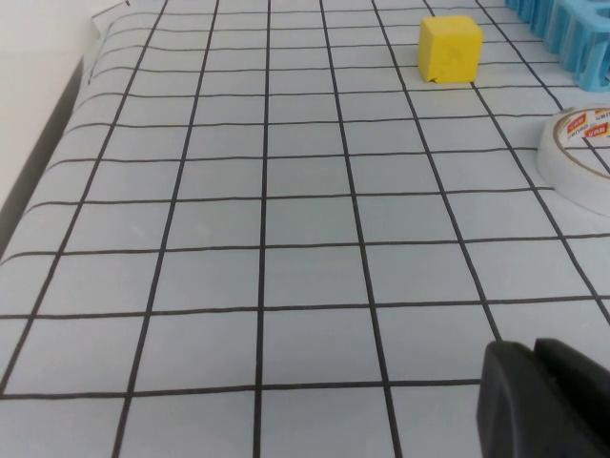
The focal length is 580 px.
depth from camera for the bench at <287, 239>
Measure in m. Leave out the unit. 0.293
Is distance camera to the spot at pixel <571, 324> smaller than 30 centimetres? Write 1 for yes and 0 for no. 1
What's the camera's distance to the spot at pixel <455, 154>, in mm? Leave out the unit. 353
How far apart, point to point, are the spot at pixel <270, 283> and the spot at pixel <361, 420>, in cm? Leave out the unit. 8.0
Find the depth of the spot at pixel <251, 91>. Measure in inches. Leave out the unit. 16.7
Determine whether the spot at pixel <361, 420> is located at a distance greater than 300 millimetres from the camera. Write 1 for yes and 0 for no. 0
